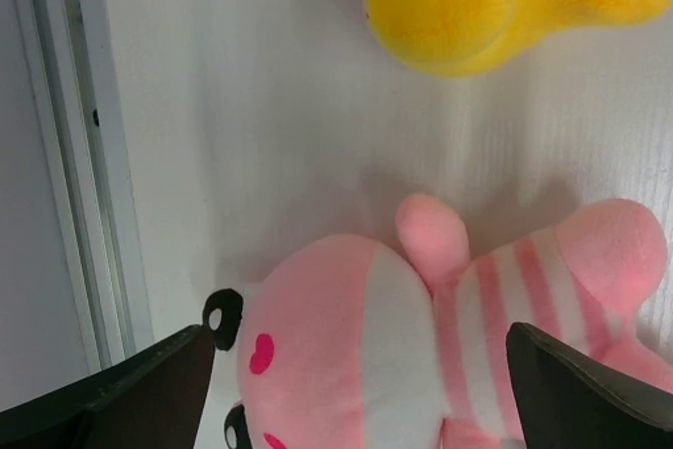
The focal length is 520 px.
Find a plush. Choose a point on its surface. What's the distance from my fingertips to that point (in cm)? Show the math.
Where the fingertips would meet: at (357, 338), depth ≈ 14.9 cm
Plush: at (455, 15), depth ≈ 14.2 cm
Ahead = object depth − fingertip depth = 14.2 − 14.9 = -0.7 cm
Right of the fingertips ≈ 2.7 cm
Down from the fingertips ≈ -9.1 cm
Total distance = √(ahead² + right² + down²) = √((-0.7)² + 2.7² + (-9.1)²) = 9.5 cm
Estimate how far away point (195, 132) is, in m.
0.25
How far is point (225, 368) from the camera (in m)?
0.29
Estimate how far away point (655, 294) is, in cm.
24.4
